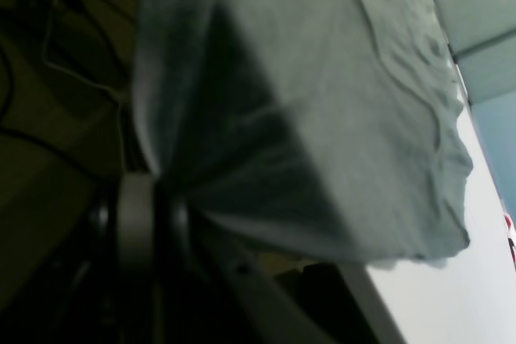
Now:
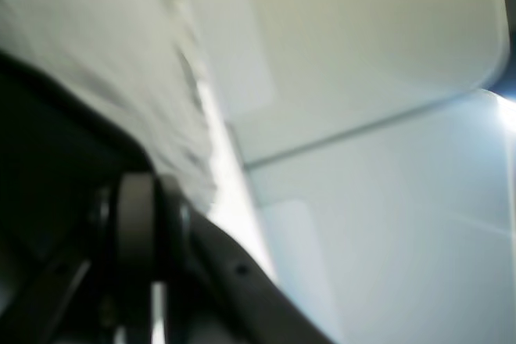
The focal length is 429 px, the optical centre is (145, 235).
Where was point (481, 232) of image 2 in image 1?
out of view
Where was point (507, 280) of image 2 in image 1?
out of view
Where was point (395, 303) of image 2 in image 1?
out of view
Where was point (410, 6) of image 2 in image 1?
out of view
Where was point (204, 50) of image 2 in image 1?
out of view
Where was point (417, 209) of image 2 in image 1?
out of view
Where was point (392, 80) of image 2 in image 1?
out of view
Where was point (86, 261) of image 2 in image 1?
on the gripper
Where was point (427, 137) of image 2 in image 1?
out of view
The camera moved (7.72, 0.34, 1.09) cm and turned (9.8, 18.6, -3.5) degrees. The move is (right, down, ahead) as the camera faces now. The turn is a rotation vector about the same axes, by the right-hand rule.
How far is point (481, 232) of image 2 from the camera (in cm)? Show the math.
Same point in image 1: out of view, so can't triangulate
Depth by eye ≈ 82.8 cm
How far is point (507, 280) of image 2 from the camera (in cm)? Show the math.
Same point in image 1: out of view, so can't triangulate
Depth by eye ≈ 86.3 cm
